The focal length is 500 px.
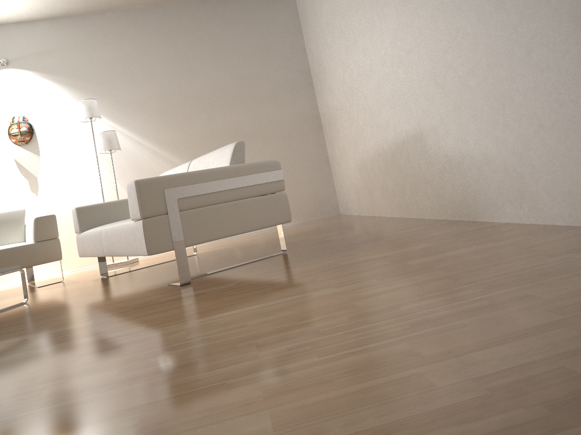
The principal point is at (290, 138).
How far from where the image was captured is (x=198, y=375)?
1.10 meters

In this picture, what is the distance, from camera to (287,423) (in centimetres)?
78

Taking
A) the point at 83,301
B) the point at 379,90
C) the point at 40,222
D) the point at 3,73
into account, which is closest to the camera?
the point at 83,301

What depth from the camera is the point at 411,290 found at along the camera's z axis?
1.48m

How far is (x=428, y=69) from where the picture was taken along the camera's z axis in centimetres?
300

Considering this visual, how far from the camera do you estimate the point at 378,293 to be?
5.02 ft

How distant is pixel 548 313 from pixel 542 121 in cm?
123

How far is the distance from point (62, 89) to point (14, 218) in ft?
5.13

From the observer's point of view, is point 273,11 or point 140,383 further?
point 273,11

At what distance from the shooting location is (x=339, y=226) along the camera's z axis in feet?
13.8

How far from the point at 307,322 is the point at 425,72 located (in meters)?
2.06

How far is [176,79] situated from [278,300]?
4340 millimetres

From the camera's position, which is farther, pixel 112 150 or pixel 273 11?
pixel 273 11

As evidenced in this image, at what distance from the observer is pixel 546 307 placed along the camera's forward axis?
1085 mm

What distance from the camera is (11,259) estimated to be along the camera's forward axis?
3.97m

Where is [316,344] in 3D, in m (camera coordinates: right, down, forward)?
(0.06, 0.48, 1.15)

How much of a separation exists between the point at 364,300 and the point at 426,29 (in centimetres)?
192

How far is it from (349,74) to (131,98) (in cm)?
257

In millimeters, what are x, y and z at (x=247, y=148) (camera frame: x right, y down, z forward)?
(-497, 114, 5692)

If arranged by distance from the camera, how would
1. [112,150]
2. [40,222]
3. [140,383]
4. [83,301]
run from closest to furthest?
[140,383]
[83,301]
[40,222]
[112,150]

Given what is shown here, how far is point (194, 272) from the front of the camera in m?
3.00

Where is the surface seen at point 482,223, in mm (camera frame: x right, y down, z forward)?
(1010, 450, 2614)

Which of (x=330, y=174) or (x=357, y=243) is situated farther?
(x=330, y=174)
